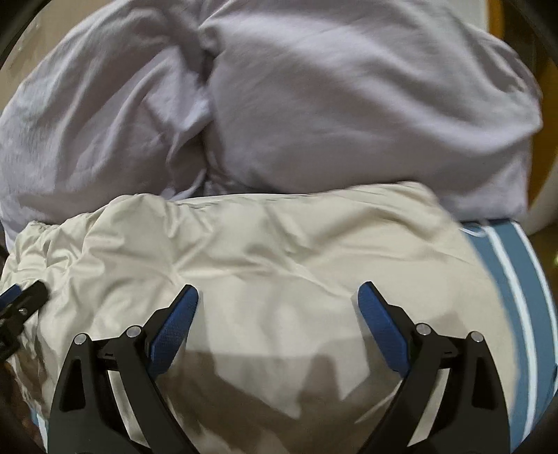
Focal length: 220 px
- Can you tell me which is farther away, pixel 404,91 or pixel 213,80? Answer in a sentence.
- That's pixel 213,80.
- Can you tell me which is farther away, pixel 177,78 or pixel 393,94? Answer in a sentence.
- That's pixel 177,78.
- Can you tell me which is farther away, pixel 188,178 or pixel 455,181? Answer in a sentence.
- That's pixel 188,178.
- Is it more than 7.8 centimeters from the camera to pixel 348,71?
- Yes.
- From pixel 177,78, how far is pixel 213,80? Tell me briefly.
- Roughly 4.5 centimeters.
